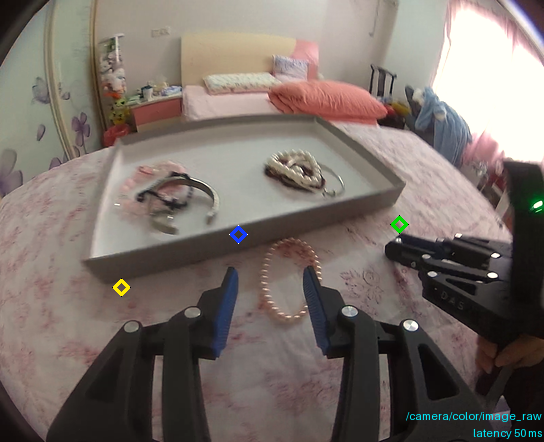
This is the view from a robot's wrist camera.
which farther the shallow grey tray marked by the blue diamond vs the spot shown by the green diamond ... The spot shown by the green diamond
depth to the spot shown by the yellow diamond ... 12.6 cm
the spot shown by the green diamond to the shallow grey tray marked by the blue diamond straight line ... 18.4 cm
